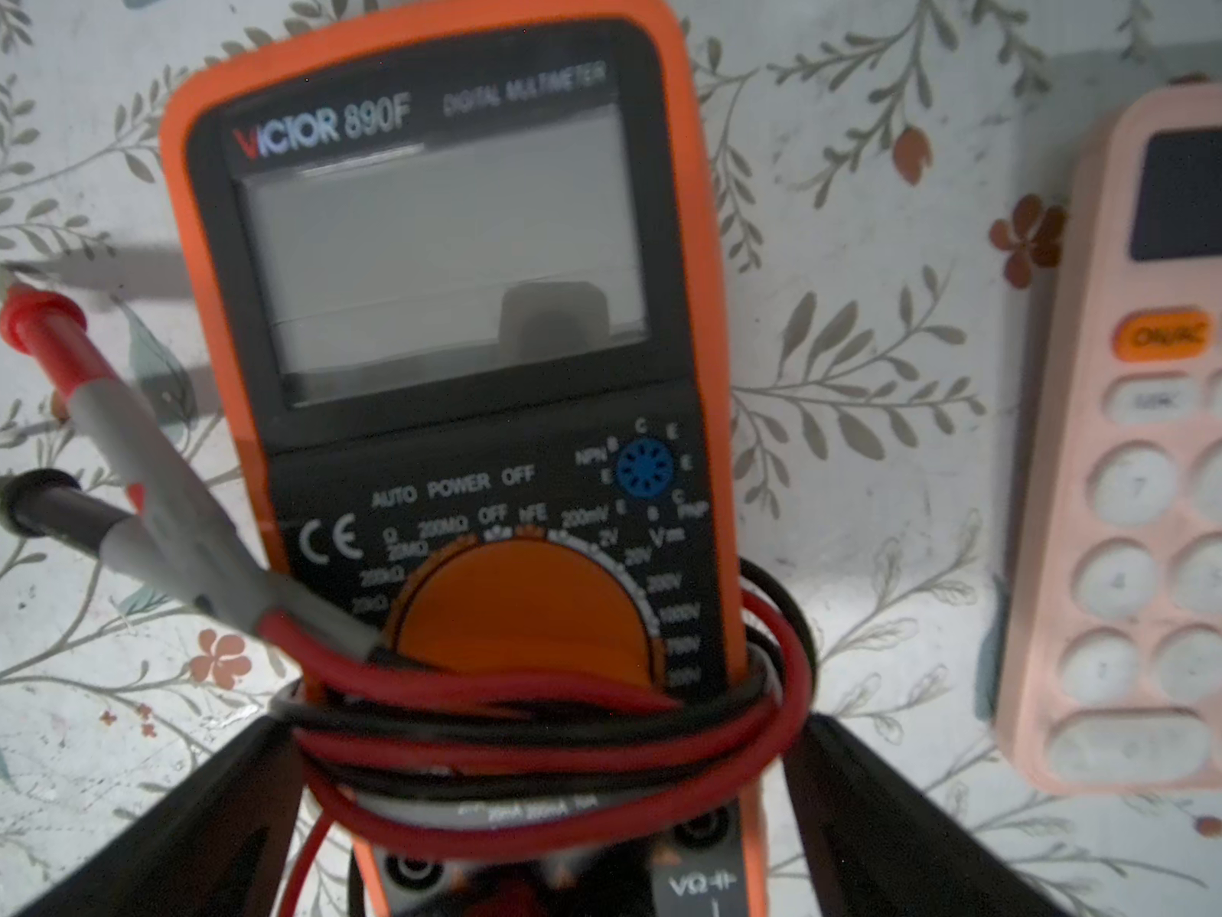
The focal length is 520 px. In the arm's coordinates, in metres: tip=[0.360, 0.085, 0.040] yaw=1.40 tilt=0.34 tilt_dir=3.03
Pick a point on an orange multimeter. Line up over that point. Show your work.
Orange multimeter: pixel (474, 334)
Spot straight below the gripper: (555, 744)
Error right in the image ≈ -0.013 m
Error up in the image ≈ 0.069 m
Image right, in the arm's axes = (cos(yaw), sin(yaw)) = (cos(1.40), sin(1.40)) = (0.170, 0.985)
Image up, in the arm's axes = (-sin(yaw), cos(yaw)) = (-0.985, 0.170)
Move = error right · image right + error up · image up = -0.013 · (0.170, 0.985) + 0.069 · (-0.985, 0.170) = (-0.070, -0.001) m
New position = tip + move = (0.360, 0.085) + (-0.070, -0.001) = (0.290, 0.084) m
Length of the move = √((-0.070)² + (-0.001)²) = 0.070 m
Lined up before the move (within 0.02 m)? 0.070 ≥ 0.02, so no
